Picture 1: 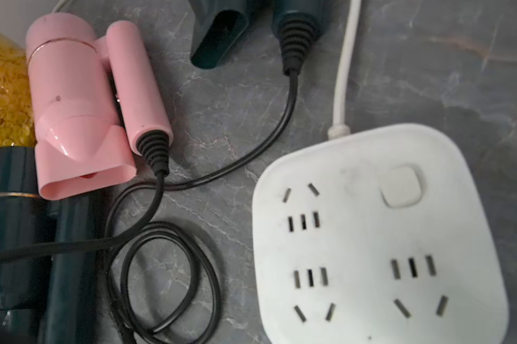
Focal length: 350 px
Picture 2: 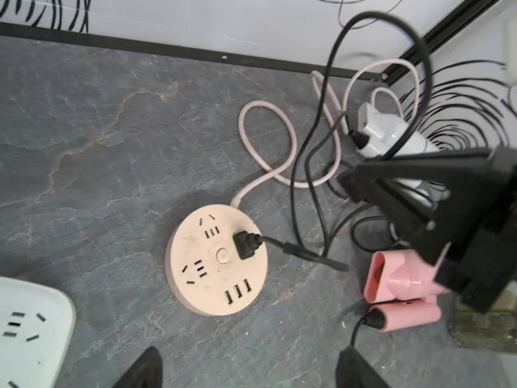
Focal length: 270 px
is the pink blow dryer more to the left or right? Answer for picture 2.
Right.

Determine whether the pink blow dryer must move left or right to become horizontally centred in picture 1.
Right.

